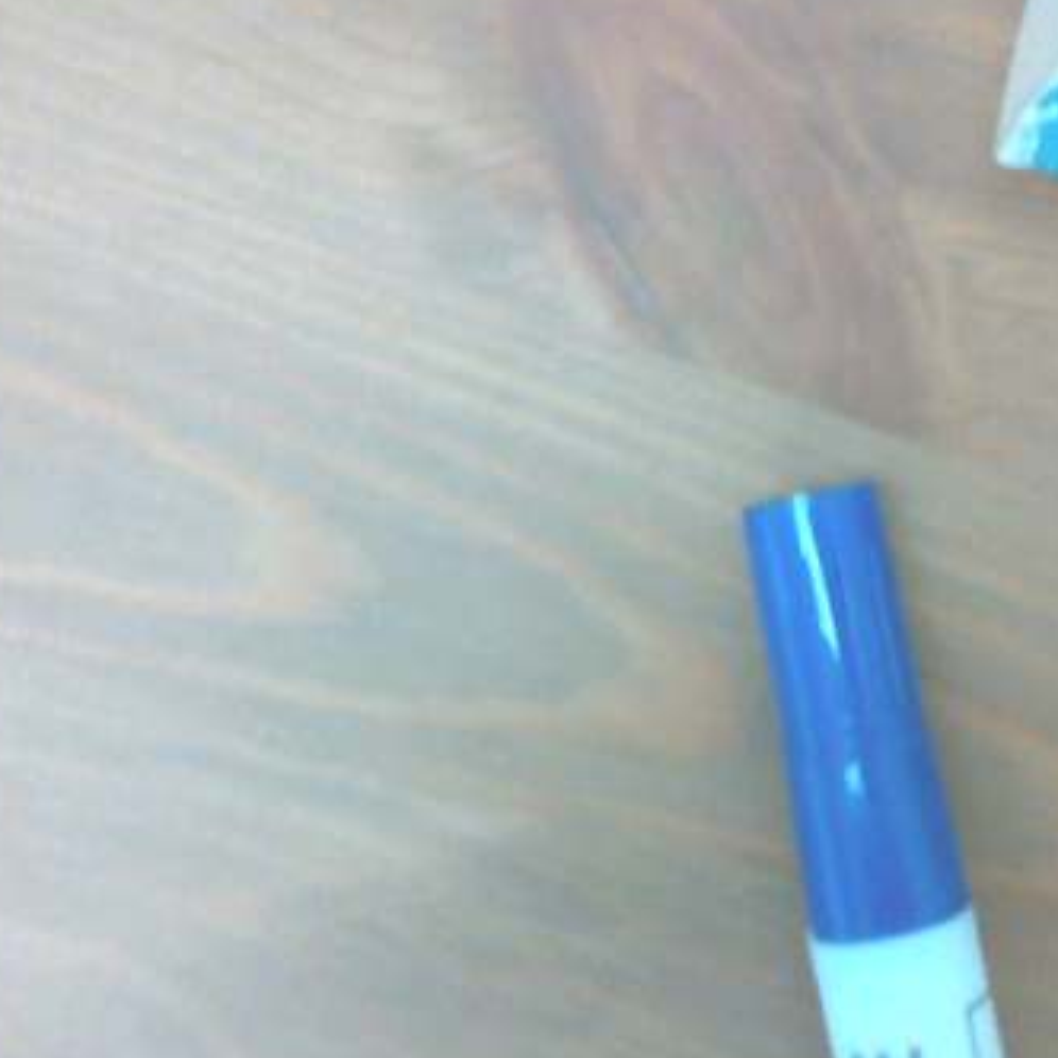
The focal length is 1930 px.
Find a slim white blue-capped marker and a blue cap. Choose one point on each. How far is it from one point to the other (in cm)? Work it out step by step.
Slim white blue-capped marker: pixel (897, 954), depth: about 17.4 cm
Blue cap: pixel (881, 871), depth: about 17.4 cm
Gap across the image: about 0.8 cm
Depth gap = 17.4 - 17.4 = 0.0 cm
Total distance = sqrt(gap across the image^2 + depth gap^2) = sqrt(0.8^2 + 0.0^2) = 0.8 cm
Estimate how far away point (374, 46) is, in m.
0.18
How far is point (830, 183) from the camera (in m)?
0.18
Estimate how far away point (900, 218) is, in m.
0.18
